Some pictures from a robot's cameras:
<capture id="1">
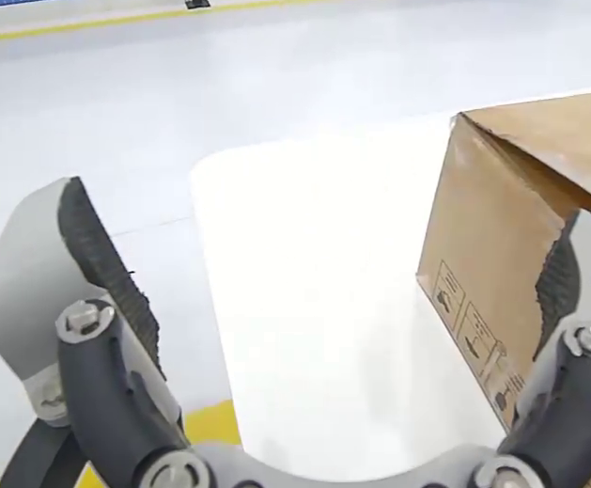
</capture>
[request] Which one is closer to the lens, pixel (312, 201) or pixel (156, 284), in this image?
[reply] pixel (312, 201)
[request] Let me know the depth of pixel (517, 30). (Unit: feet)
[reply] 7.6
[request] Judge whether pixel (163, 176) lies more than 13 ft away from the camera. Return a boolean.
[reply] False
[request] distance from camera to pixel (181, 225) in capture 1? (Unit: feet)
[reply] 4.6
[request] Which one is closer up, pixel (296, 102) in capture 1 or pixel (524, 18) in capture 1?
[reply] pixel (296, 102) in capture 1
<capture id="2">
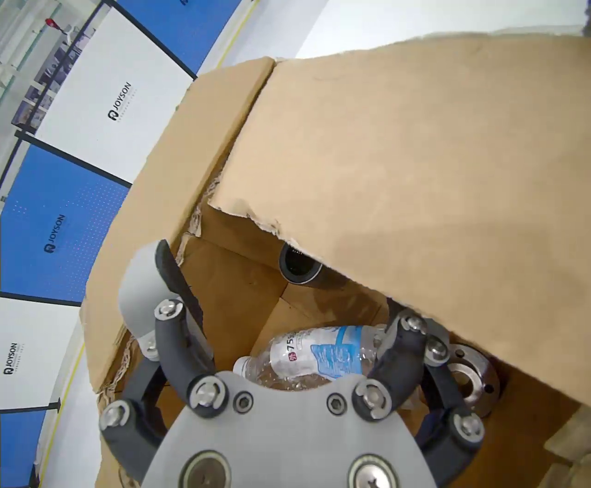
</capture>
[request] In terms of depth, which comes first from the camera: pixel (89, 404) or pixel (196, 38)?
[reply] pixel (89, 404)
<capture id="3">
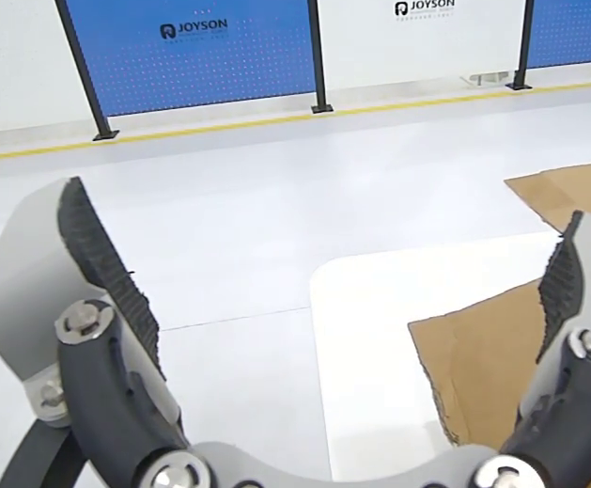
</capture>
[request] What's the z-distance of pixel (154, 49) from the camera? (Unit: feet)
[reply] 8.6
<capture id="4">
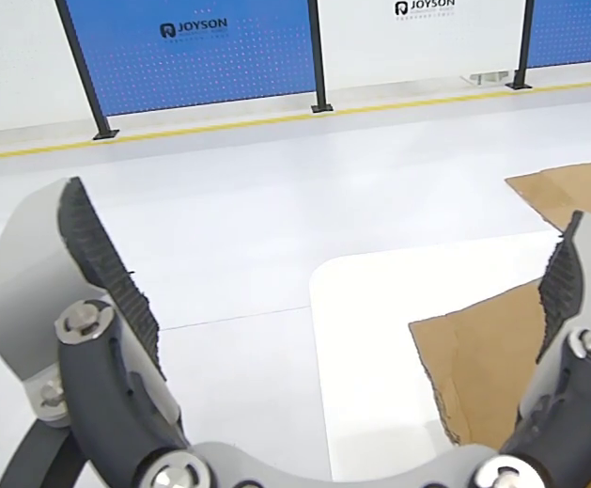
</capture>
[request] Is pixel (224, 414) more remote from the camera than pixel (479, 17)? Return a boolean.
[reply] False
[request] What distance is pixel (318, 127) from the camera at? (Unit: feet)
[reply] 8.6
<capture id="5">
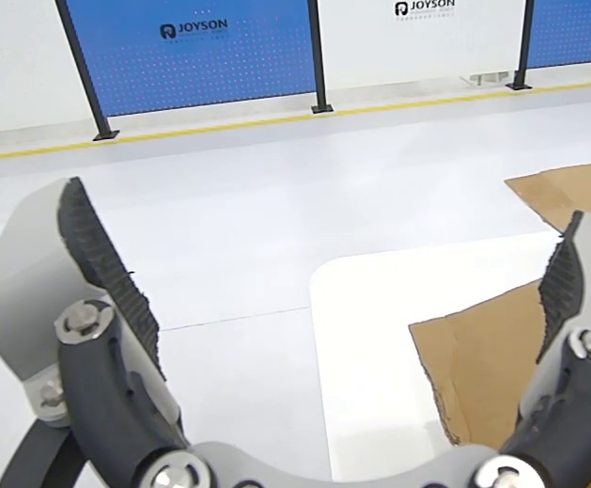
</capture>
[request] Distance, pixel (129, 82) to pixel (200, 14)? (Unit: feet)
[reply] 2.0
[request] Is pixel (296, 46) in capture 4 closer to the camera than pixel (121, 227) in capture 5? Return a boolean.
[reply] False
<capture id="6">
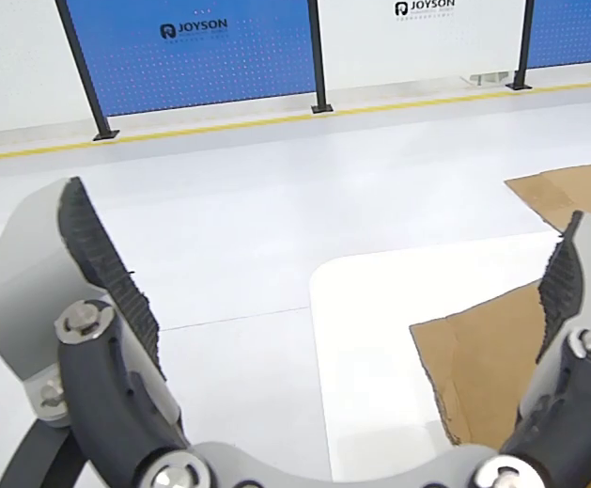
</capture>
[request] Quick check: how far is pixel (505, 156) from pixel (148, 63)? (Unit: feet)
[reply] 6.9
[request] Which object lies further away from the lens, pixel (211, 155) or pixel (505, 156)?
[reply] pixel (211, 155)
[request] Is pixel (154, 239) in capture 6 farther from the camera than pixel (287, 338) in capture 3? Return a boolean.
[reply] True
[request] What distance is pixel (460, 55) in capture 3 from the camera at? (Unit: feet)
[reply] 9.0
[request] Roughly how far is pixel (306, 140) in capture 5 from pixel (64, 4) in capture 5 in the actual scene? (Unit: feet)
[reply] 5.1
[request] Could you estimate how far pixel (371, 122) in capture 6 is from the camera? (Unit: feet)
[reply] 8.5
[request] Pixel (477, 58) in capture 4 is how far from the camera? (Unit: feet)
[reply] 9.0
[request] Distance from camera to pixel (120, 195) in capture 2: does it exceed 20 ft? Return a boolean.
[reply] False
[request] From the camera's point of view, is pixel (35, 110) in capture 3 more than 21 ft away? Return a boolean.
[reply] False
